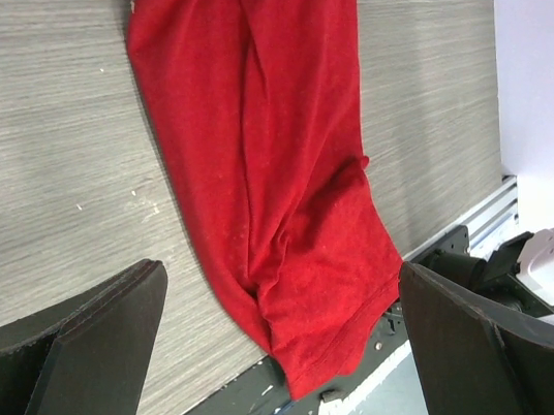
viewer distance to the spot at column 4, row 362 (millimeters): 65
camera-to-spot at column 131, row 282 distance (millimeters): 117
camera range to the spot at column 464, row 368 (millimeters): 93
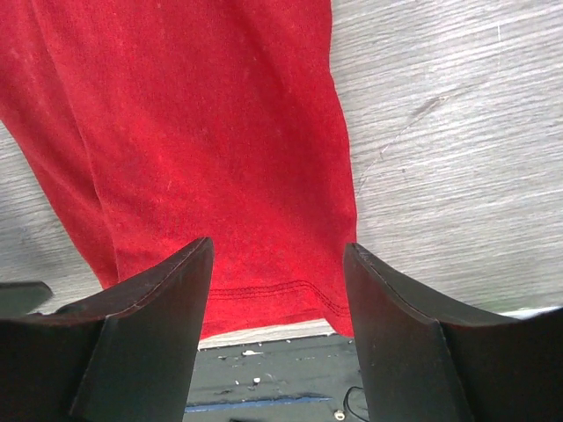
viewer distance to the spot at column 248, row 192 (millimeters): 210
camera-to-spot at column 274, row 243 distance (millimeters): 220
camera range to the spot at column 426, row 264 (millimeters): 226
